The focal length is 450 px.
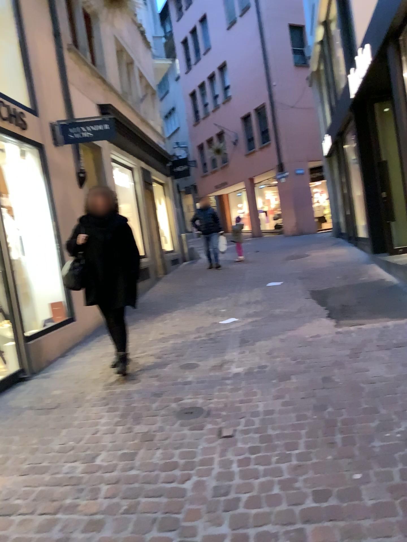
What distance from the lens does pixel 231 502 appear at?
6.70ft

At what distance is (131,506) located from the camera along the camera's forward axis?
2.12 meters

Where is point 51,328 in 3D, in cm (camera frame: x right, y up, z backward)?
(-164, -68, -485)

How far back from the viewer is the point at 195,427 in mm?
2799

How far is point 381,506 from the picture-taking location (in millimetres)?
1837

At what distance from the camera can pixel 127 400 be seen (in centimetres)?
336

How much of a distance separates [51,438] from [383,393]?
212 centimetres

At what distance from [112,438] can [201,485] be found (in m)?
0.80

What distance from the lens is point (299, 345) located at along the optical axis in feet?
13.2

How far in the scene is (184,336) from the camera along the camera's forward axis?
4930 millimetres

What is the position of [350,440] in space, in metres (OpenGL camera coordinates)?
(0.77, -0.92, -2.34)

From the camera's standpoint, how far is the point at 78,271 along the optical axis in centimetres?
409

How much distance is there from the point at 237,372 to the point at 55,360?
7.08ft

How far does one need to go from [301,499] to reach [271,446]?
470 mm

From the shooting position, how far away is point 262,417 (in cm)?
280

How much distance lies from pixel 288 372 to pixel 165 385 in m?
0.97

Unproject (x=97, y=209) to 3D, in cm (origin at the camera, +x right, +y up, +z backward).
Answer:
(-96, 51, -409)
